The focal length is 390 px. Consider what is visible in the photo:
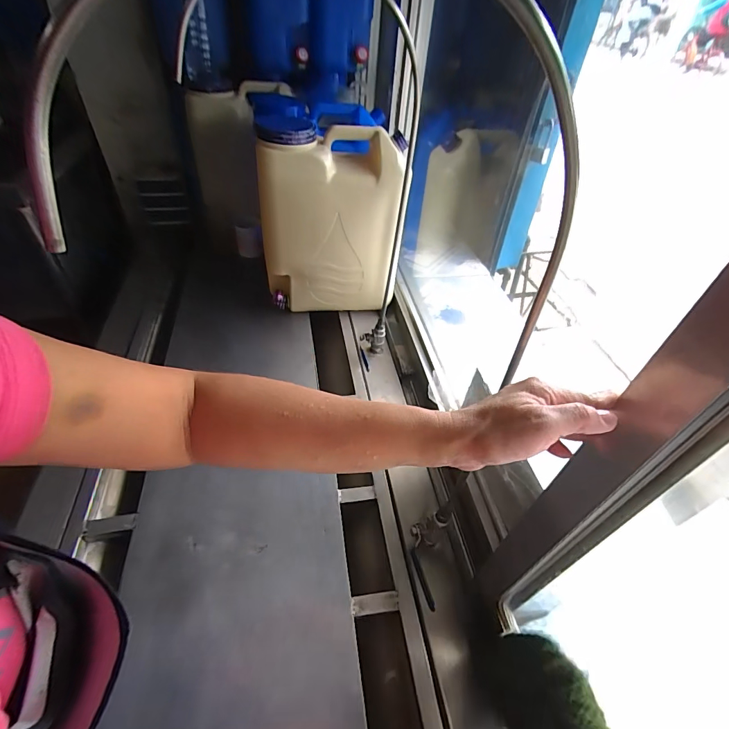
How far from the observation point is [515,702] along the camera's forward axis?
1.420ft

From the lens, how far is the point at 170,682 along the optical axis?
49.3 centimetres

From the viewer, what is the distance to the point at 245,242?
4.027ft

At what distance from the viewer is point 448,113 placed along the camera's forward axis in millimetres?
1029

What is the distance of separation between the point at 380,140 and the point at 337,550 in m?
0.779

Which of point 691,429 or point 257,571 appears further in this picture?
point 257,571

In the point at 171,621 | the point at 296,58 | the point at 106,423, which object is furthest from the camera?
the point at 296,58

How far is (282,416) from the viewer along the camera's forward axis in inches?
11.56

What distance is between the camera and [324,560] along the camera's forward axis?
1.990 ft

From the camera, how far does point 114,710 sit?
0.468 meters

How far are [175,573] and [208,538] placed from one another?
0.062 meters

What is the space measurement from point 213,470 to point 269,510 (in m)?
0.132

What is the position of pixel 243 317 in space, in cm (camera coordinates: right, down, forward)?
(-51.3, -20.1, 165.9)

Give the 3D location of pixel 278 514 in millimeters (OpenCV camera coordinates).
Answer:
(-145, 252, 656)

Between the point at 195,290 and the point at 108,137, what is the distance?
1.856 feet

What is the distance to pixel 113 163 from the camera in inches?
54.39

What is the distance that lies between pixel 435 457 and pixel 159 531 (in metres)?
0.554

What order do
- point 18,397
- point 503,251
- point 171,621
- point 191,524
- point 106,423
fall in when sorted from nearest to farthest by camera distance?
point 18,397 < point 106,423 < point 171,621 < point 191,524 < point 503,251

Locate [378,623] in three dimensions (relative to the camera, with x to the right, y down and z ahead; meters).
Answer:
(0.019, 0.373, 0.564)

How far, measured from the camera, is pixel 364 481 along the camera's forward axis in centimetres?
70.1

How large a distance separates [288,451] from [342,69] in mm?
1280

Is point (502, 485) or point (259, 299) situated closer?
point (502, 485)

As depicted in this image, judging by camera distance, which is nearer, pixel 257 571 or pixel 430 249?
pixel 257 571
